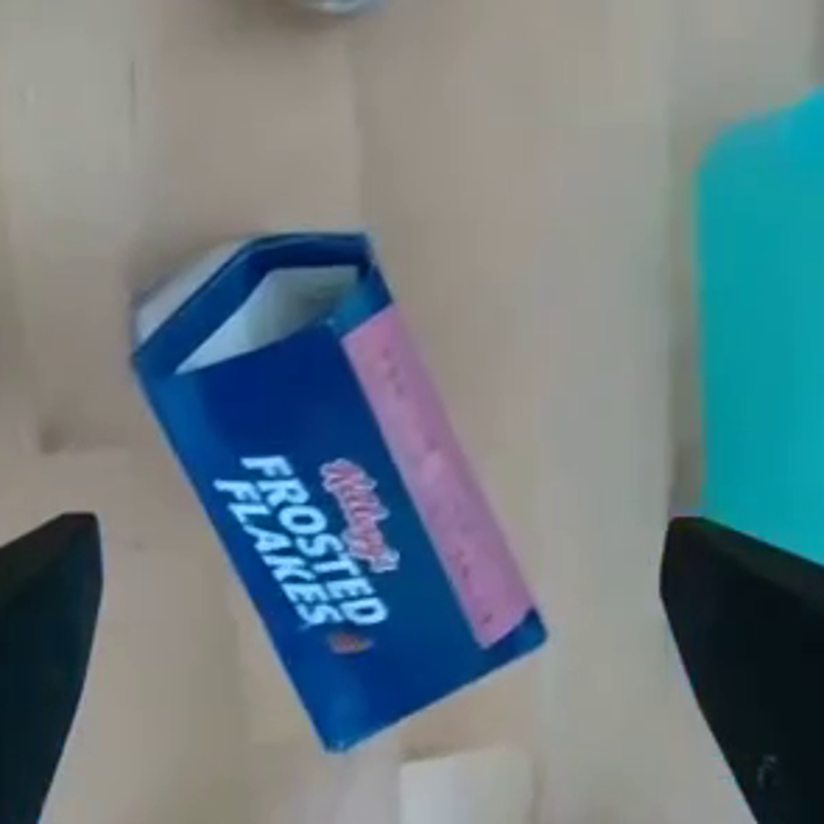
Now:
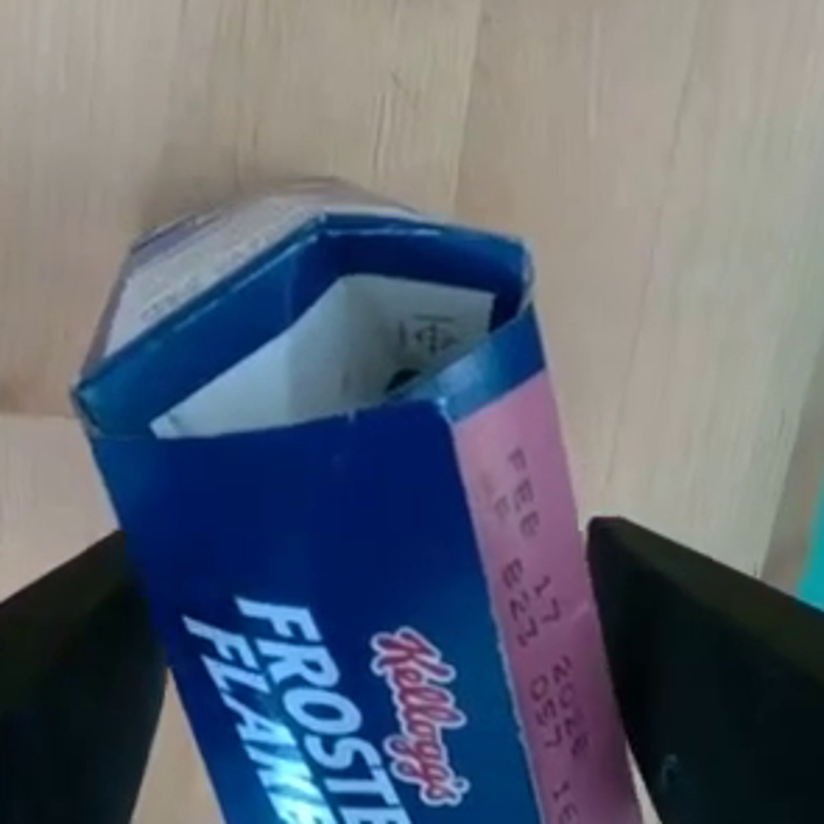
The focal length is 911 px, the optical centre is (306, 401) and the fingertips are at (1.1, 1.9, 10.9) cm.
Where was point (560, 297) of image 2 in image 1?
[454, 296]
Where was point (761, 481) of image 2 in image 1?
[649, 407]
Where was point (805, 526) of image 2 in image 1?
[695, 437]
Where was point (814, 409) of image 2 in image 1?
[677, 348]
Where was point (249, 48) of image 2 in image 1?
[186, 147]
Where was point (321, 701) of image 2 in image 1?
[300, 513]
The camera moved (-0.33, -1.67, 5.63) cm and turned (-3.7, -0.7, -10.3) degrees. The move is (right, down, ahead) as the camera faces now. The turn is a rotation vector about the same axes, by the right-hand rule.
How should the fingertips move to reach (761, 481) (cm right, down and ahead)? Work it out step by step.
Same point in image 1: (649, 407)
Lens distortion: small
Corrected for the turn = (649, 407) rotated by (3.7, 0.7, 10.3) degrees = (660, 411)
Shift in x = 660 − 761 = -101 px
Pixels from centre = 660 − 306 = 354 px
Depth = (focal length × move right − pixels from centre × move ahead) / shift = (911 × (-0.33) − 354 × 5.63) / (-101) = (-300.63 − 1993.02) / (-101) = -2293.65 / (-101) = 22.7 cm
Right of the camera = (x − centre x) × depth / focal length = (761 − 306) × 22.7 / 911 = 11.3 cm
Down from the camera = (y − centre y) × depth / focal length = (481 − 401) × 22.7 / 911 = 2.0 cm
Offset = (right, down, depth) − fingertips = (11.3, 2.0, 22.7) − (1.1, 1.9, 10.9) = (10.2, 0.1, 11.8) cm
Would the fingertips close on that exact spot? no
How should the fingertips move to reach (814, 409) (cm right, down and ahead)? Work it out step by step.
Same point in image 1: (677, 348)
Lens distortion: small
Corrected for the turn = (677, 348) rotated by (3.7, 0.7, 10.3) degrees = (700, 358)
Shift in x = 700 − 814 = -114 px
Pixels from centre = 700 − 306 = 394 px
Depth = (focal length × move right − pixels from centre × move ahead) / shift = (911 × (-0.33) − 394 × 5.63) / (-114) = (-300.63 − 2218.22) / (-114) = -2518.85 / (-114) = 22.1 cm
Right of the camera = (x − centre x) × depth / focal length = (814 − 306) × 22.1 / 911 = 12.3 cm
Down from the camera = (y − centre y) × depth / focal length = (409 − 401) × 22.1 / 911 = 0.2 cm
Offset = (right, down, depth) − fingertips = (12.3, 0.2, 22.1) − (1.1, 1.9, 10.9) = (11.2, -1.7, 11.2) cm
Would the fingertips close on that exact spot? no
